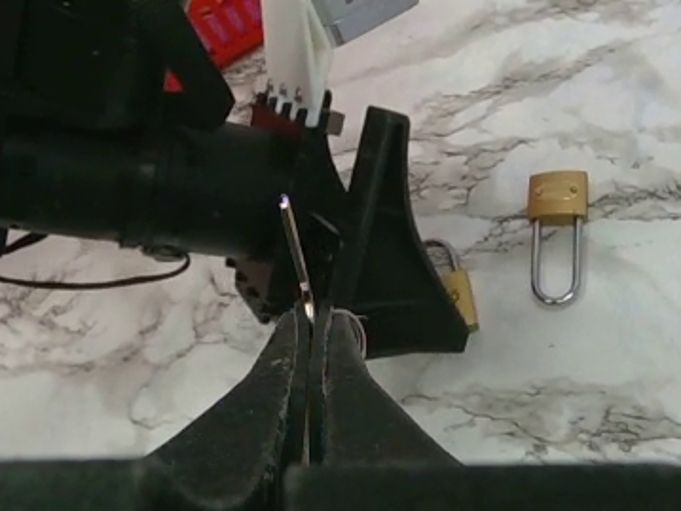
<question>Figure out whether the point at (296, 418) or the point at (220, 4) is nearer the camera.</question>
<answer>the point at (296, 418)</answer>
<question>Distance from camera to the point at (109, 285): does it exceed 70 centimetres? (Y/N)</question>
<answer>N</answer>
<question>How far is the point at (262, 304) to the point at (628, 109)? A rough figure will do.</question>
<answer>approximately 23 centimetres</answer>
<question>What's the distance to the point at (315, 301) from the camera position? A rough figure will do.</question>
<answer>approximately 29 centimetres</answer>
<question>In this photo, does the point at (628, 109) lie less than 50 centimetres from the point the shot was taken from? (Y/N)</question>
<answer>Y</answer>
